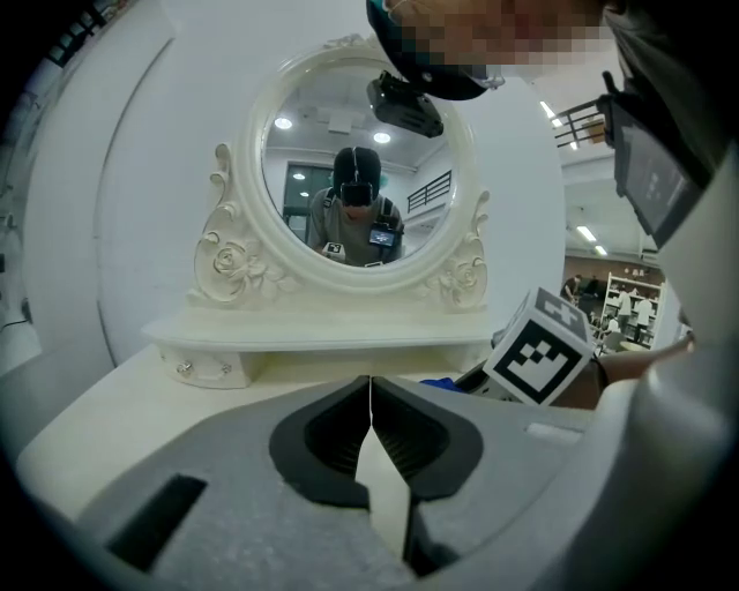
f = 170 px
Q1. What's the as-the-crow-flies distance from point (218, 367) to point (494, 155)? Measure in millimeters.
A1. Around 818 mm, point to point.

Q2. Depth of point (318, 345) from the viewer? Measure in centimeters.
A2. That's 22.7 cm.

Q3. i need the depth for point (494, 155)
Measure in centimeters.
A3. Roughly 37.7 cm from the viewpoint.

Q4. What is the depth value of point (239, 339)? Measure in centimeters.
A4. Estimated at 20.2 cm.

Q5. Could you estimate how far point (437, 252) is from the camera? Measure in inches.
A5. Depth: 14.0 in.

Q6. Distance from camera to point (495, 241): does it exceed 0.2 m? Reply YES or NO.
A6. YES.

